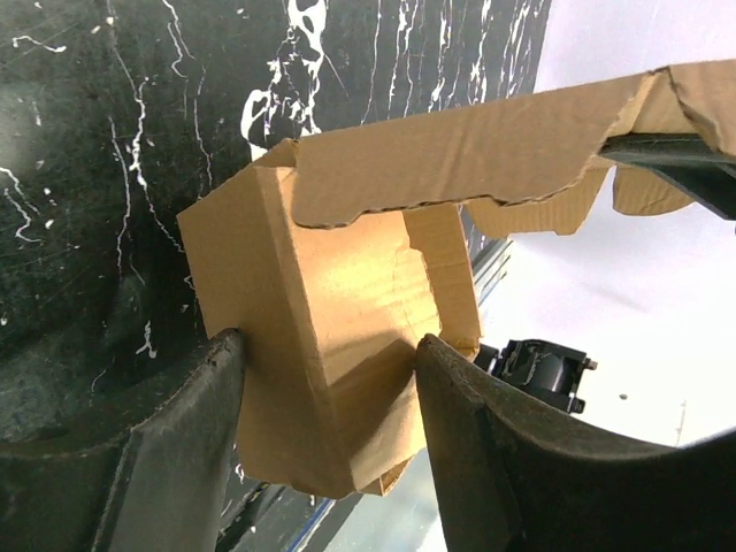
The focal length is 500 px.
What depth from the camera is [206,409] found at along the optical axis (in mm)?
103

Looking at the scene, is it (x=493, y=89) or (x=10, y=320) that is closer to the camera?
(x=10, y=320)

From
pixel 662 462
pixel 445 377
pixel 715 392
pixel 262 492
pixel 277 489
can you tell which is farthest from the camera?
pixel 715 392

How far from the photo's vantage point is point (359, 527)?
479 millimetres

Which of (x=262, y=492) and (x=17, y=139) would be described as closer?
(x=17, y=139)

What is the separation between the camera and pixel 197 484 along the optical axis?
0.097 meters

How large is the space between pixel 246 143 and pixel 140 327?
83 millimetres

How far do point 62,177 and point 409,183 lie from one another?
9.8cm

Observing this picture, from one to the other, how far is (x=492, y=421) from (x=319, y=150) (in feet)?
0.257

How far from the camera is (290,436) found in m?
0.138

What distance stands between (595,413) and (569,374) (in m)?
0.039

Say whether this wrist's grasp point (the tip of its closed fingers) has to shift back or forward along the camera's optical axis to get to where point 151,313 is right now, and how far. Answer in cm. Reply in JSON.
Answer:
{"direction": "forward", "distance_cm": 2.8}

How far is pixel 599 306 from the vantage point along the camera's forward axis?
74.4 cm

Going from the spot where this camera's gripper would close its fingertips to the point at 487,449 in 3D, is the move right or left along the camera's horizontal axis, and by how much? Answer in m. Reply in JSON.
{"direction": "right", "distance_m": 0.031}

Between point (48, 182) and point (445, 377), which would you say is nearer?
point (445, 377)

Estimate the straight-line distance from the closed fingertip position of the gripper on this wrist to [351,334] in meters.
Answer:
0.017

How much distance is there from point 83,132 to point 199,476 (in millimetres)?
101

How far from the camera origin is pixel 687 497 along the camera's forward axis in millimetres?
41

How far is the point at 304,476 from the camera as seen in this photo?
13.8cm

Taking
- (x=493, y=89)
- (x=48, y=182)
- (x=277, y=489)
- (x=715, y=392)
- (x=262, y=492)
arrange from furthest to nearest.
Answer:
(x=715, y=392) → (x=493, y=89) → (x=277, y=489) → (x=262, y=492) → (x=48, y=182)

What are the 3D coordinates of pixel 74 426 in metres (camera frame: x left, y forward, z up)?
(0.046, 0.075, -0.024)

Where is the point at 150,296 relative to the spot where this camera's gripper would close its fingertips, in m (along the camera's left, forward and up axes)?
(0.067, 0.026, 0.012)

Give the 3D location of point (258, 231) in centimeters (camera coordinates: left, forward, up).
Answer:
(2.9, 12.8, 1.1)

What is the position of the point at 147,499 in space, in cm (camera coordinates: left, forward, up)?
(3.3, 7.1, -3.3)

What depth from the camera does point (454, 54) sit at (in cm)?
37.1

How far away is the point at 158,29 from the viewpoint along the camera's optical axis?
0.148 m

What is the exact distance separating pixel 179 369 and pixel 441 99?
0.319 m
